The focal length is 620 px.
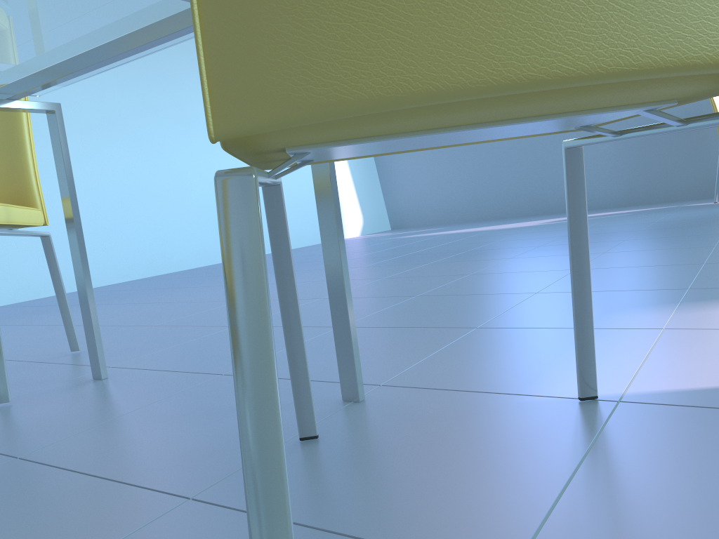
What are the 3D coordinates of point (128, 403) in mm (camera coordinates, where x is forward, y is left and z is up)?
(1057, 392, -228)

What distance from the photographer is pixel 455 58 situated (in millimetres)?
330

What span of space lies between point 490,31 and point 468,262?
87.1 inches

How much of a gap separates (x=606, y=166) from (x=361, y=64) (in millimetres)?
5047

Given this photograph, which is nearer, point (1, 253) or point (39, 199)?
point (39, 199)

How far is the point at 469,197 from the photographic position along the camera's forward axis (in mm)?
5611

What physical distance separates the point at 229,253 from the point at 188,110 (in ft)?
13.8

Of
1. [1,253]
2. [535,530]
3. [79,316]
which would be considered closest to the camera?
[535,530]

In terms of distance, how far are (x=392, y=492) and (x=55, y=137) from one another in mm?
989

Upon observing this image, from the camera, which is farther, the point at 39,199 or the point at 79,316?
the point at 79,316

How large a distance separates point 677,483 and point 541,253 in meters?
2.01

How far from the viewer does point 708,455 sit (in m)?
0.61

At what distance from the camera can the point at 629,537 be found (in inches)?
19.3

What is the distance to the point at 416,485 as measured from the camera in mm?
623

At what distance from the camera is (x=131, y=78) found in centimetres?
391

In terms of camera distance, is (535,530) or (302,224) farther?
(302,224)

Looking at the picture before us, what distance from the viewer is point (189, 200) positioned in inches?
165

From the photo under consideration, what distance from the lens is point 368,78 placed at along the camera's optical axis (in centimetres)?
33

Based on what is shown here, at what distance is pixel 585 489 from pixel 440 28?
442 mm

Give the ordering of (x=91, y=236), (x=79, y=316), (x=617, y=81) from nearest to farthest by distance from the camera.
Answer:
1. (x=617, y=81)
2. (x=79, y=316)
3. (x=91, y=236)

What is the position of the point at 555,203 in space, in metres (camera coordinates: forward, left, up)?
(5.20, -1.63, 0.55)

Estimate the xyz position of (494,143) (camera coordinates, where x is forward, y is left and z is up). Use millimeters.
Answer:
(5404, -1173, 1094)

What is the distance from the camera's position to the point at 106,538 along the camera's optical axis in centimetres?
60
